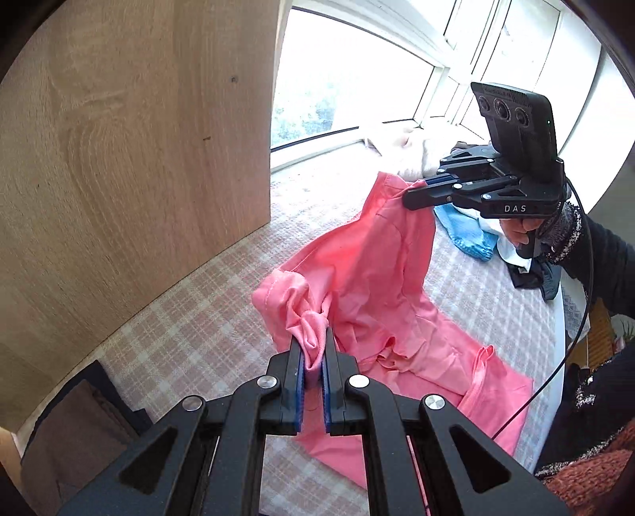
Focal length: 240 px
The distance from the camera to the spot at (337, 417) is 6.6 cm.
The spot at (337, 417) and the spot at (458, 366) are 25.8 cm apart.
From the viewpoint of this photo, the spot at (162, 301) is 24.6 cm away.
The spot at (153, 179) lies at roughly 16.4 cm from the camera.
